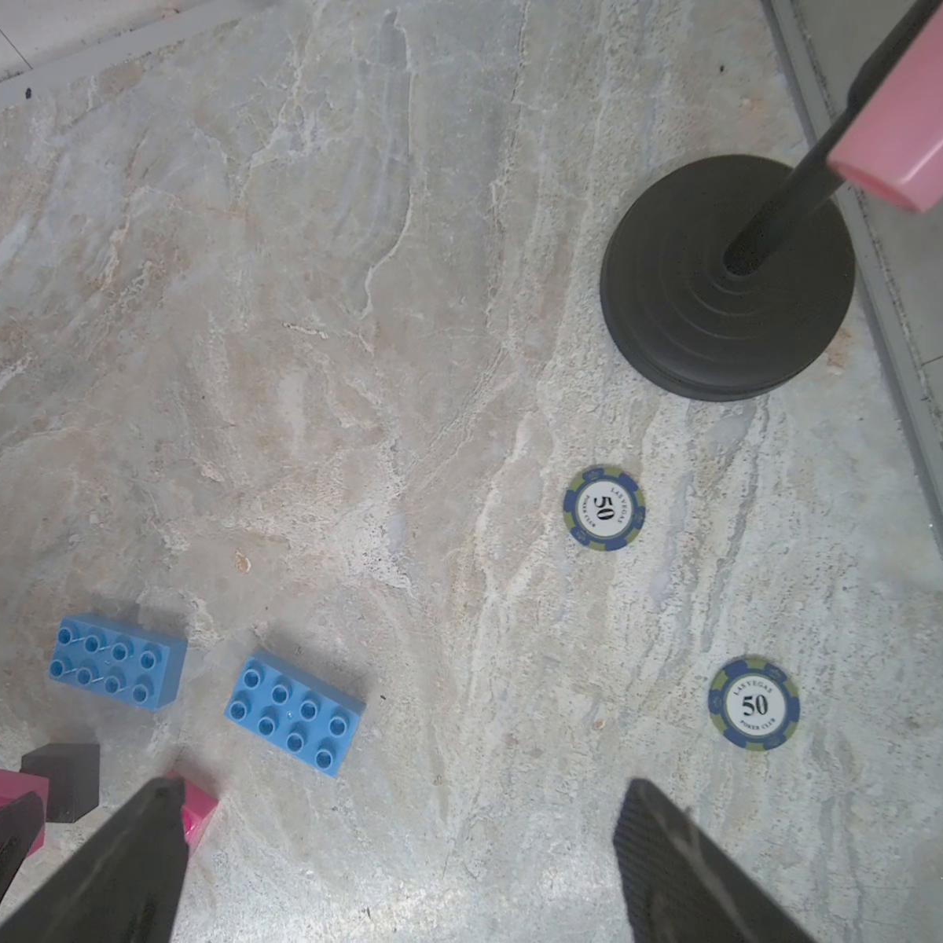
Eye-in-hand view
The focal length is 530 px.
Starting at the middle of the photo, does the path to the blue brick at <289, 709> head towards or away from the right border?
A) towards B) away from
B
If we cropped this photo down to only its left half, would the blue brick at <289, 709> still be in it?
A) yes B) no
A
